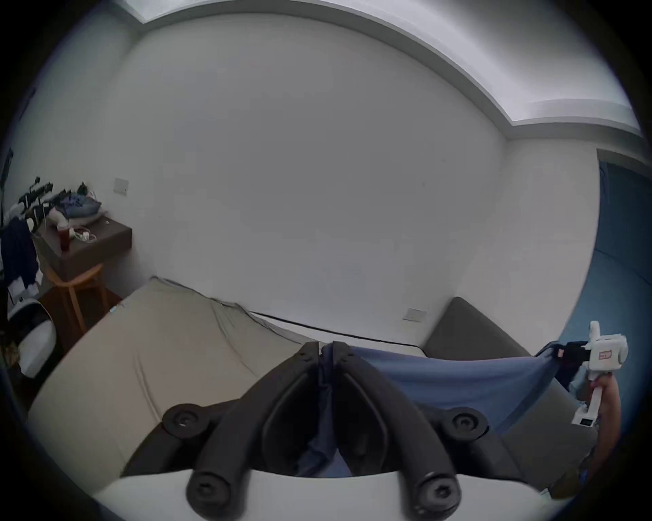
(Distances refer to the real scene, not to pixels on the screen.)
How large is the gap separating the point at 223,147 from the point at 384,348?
5.074 ft

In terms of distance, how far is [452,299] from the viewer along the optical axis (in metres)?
1.199

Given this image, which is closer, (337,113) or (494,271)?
(337,113)

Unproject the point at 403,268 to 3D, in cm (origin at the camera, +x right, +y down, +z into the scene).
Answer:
(45.9, 4.2, 108.6)

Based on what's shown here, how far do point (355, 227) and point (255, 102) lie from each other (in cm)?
84.9

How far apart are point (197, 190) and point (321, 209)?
669 millimetres

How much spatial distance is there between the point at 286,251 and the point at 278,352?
0.515 metres

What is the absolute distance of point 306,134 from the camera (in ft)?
2.644

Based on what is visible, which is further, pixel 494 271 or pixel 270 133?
pixel 494 271

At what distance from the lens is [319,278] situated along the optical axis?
1.055 m

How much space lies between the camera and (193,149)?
29.36 inches

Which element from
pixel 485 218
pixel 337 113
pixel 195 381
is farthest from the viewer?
pixel 485 218

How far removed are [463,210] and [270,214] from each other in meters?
1.141

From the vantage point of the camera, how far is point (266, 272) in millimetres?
1015

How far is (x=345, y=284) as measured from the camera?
1082mm

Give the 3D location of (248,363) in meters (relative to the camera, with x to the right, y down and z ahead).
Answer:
(-0.342, 0.448, 0.725)

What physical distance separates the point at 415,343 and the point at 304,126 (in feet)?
5.292

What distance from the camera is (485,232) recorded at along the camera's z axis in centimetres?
103.8

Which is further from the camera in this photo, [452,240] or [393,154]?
[452,240]

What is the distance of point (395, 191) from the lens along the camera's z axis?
3.076 ft

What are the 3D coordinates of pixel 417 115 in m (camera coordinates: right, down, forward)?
(0.506, -0.817, 0.795)

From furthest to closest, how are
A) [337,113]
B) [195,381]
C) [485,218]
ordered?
[485,218], [337,113], [195,381]

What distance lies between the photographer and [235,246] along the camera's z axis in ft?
3.115
